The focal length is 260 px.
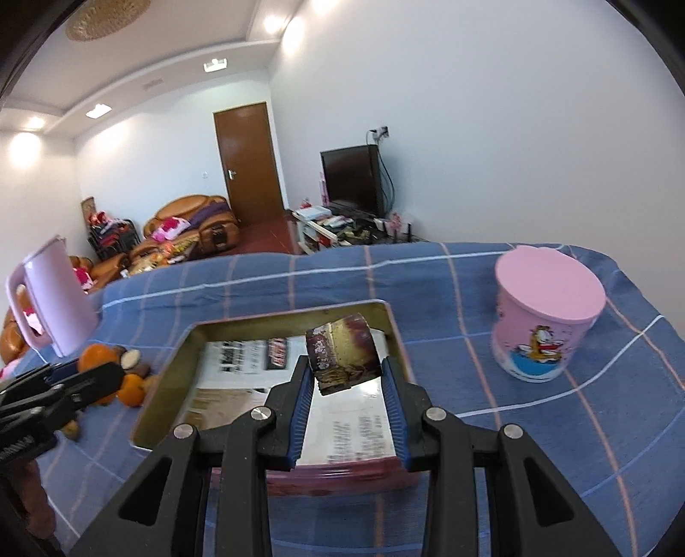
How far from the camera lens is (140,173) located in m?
2.86

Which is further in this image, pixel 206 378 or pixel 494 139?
pixel 494 139

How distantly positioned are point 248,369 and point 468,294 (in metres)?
0.24

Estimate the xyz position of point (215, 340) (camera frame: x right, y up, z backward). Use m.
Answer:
(-0.138, -0.048, -0.254)

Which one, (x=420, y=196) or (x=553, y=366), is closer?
(x=553, y=366)

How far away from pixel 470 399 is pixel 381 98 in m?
1.66

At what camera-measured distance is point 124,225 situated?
9.367 ft

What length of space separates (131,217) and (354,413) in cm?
464.7

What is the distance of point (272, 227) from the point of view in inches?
147.93

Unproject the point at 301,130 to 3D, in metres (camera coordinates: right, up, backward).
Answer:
(-0.509, 1.895, -2.575)

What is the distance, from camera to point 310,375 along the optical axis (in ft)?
0.36

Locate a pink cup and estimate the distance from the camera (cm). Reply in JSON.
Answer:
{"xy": [544, 326], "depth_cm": 14.4}

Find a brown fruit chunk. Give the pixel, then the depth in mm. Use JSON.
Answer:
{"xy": [343, 351], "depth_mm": 111}

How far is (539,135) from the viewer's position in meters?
0.58

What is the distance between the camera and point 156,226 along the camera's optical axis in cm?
296.1

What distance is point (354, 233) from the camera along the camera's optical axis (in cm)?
151.7

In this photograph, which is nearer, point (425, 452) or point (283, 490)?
point (425, 452)

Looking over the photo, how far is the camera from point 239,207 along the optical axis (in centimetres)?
389.5

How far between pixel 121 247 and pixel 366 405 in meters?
4.14
